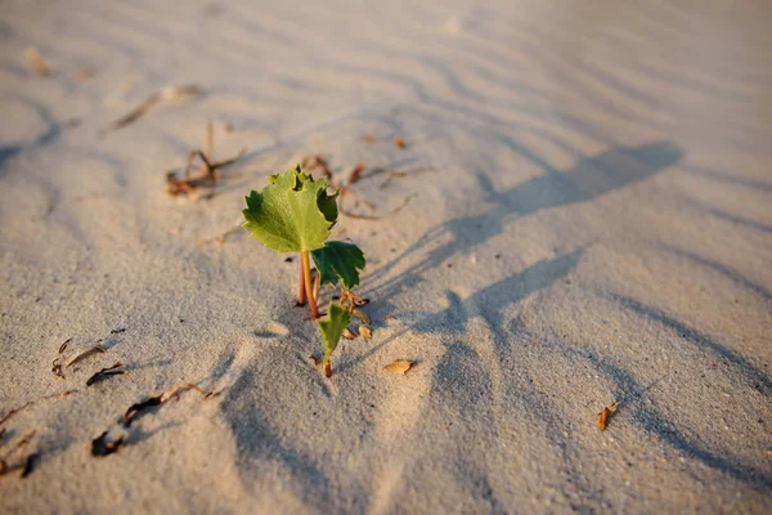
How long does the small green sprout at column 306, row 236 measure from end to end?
around 3.7 in
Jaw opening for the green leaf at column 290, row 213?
around 1.7 in
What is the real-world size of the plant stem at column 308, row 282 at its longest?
around 1.3 in
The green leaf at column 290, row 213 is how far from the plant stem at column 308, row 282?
around 1.5 in
